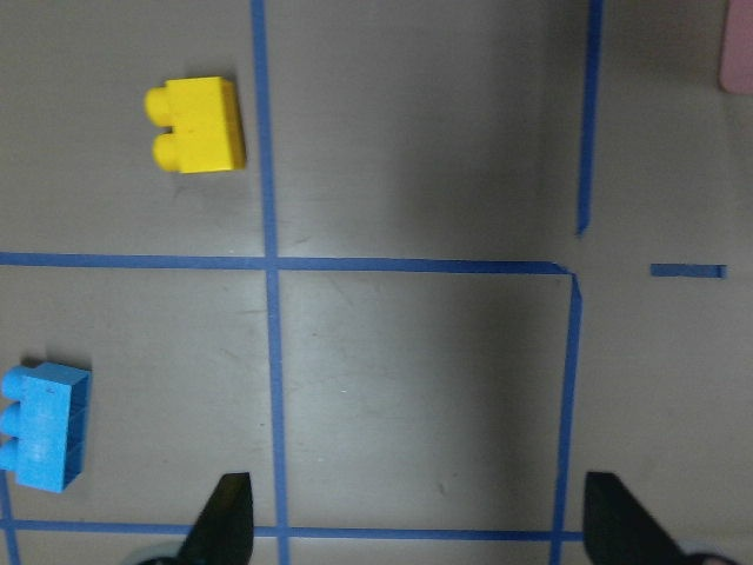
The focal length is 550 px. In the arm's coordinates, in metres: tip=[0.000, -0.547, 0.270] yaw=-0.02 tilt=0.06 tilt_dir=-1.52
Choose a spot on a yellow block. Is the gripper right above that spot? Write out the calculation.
Yellow block: pixel (198, 124)
Spot straight below the gripper: (396, 299)
Gap right in the image ≈ -0.134 m
Gap up in the image ≈ 0.131 m
Image right, in the arm's axes = (cos(yaw), sin(yaw)) = (cos(-0.02), sin(-0.02)) = (1.000, -0.020)
Image up, in the arm's axes = (-sin(yaw), cos(yaw)) = (0.020, 1.000)
Move = gap right · image right + gap up · image up = -0.134 · (1.000, -0.020) + 0.131 · (0.020, 1.000) = (-0.131, 0.134) m
Target = tip + move = (0.000, -0.547) + (-0.131, 0.134) = (-0.131, -0.413) m
Distance to move = √((-0.131)² + 0.134²) = 0.187 m
Lined up (within 0.02 m)? 0.187 ≥ 0.02, so no
